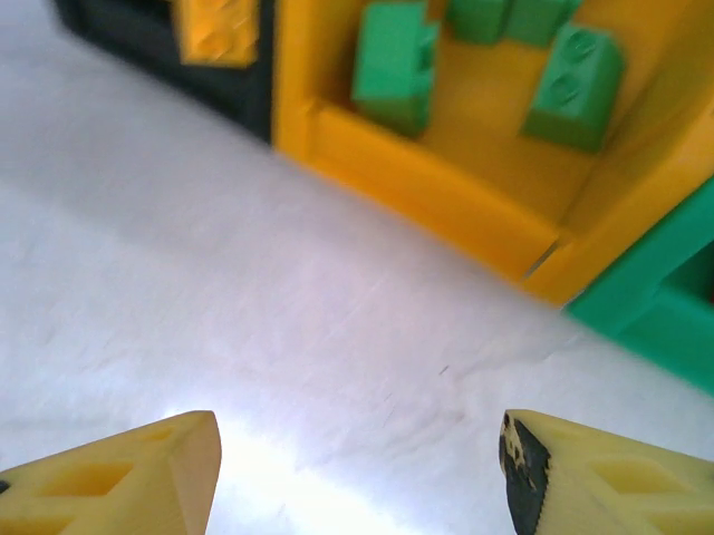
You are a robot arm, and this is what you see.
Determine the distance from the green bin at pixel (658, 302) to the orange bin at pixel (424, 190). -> 7.8 cm
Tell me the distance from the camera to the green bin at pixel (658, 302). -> 12.6 cm
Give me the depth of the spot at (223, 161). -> 21.0 cm
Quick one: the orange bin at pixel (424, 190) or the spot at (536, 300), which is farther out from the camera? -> The spot at (536, 300)
